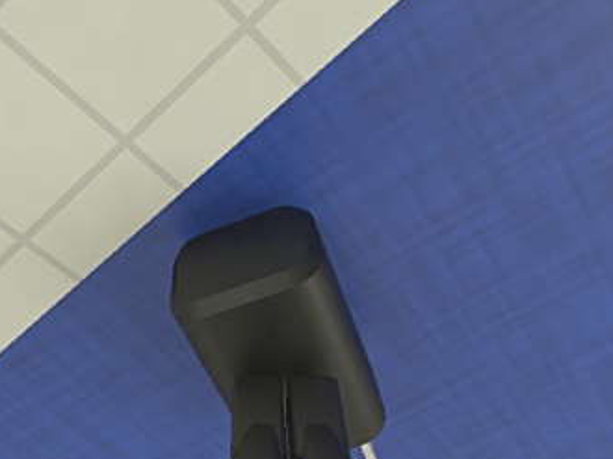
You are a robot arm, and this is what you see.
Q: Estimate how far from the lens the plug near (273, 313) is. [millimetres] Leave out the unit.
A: 92
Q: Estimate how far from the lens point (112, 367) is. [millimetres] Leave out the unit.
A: 123
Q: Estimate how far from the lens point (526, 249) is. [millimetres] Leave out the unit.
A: 120
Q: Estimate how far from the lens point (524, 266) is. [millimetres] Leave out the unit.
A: 122
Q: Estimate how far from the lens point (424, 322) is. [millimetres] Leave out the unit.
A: 126
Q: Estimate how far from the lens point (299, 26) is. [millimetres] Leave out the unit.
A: 92
